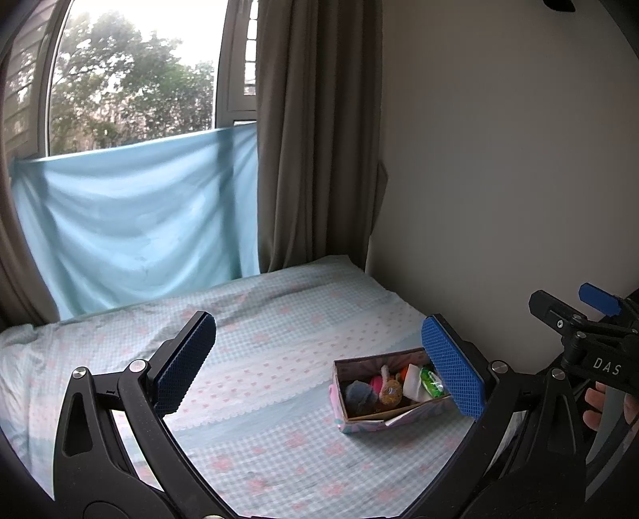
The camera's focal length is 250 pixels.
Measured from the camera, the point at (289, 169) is 90.4 cm away.
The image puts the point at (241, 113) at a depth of 94.1 cm.
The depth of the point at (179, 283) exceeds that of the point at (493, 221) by 36.5 cm.
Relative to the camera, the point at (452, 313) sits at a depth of 87.5 cm.
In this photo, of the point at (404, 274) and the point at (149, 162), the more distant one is the point at (404, 274).
